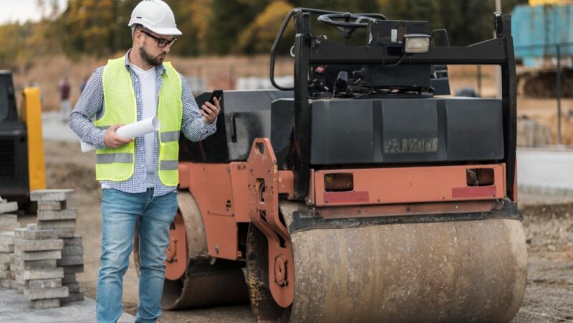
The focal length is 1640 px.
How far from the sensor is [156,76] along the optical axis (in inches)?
349

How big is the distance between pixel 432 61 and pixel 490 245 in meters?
1.13

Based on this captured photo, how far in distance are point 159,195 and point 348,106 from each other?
123cm

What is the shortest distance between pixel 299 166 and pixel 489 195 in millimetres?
1275

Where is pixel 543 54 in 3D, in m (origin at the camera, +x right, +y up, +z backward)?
(7.94, 3.30, -50.68)

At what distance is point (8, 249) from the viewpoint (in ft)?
39.5

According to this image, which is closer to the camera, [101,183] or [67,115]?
[101,183]

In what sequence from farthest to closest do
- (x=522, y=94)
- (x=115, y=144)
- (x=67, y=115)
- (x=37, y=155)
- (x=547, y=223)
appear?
(x=67, y=115), (x=522, y=94), (x=37, y=155), (x=547, y=223), (x=115, y=144)

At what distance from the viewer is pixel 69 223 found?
37.6 ft

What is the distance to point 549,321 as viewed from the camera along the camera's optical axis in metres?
10.4

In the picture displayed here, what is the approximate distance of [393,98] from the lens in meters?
9.51

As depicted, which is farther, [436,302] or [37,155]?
[37,155]

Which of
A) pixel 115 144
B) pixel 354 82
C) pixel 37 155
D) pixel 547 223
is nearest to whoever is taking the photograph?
pixel 115 144

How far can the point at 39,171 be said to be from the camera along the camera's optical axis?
21.4 meters

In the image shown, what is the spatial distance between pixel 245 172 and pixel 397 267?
5.31 feet

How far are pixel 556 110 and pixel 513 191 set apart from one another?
34.7 m

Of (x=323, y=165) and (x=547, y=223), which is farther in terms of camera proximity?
(x=547, y=223)

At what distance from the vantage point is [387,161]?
30.9 ft

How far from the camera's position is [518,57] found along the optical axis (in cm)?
5404

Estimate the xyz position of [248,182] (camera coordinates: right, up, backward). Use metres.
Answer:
(-0.23, -0.13, -10.02)

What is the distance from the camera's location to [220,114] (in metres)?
11.0

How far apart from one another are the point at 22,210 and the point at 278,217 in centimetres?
1303

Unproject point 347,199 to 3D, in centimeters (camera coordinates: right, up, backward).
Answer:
(34, -22, -933)
